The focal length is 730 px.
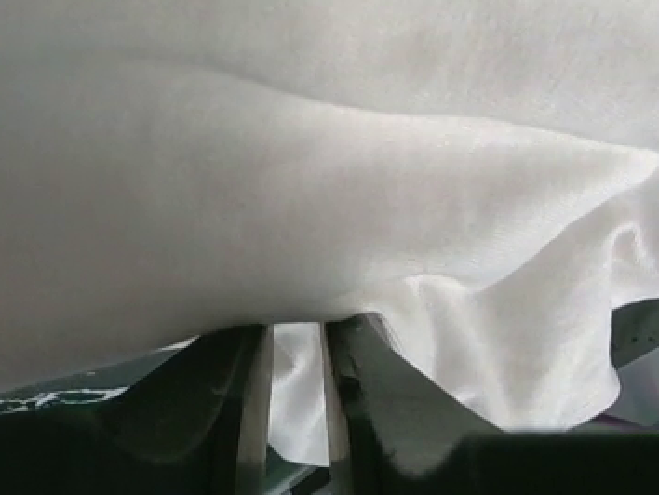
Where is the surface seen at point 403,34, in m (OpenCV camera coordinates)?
(0.010, -0.028, 0.093)

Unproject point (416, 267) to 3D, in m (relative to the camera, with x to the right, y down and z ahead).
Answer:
(0.015, 0.003, 0.129)

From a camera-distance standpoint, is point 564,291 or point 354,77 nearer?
point 354,77

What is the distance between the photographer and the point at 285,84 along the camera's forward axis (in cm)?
9.6

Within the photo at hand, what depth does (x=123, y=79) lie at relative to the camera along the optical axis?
90 mm

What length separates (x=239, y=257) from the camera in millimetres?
114

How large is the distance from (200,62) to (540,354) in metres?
0.111

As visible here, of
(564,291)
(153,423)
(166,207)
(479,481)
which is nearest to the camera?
(479,481)

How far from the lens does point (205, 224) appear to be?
4.29 inches

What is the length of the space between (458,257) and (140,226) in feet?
0.185

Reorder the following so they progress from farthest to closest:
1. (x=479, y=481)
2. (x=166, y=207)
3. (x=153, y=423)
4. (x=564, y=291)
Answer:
(x=564, y=291), (x=166, y=207), (x=153, y=423), (x=479, y=481)

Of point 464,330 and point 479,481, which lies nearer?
point 479,481

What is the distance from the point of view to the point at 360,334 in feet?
0.367

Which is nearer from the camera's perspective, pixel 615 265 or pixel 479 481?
pixel 479 481

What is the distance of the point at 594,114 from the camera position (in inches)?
4.44

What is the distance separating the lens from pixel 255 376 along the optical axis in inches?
4.02

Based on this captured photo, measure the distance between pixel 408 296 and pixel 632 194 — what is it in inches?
2.03

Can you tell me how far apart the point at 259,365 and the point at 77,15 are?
0.182ft

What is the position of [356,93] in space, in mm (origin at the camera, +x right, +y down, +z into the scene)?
(4, -21, 100)

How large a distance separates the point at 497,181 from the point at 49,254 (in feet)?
0.241

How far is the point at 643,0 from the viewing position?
0.326 ft

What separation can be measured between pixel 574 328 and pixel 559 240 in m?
0.022

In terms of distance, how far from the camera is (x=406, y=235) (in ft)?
0.402
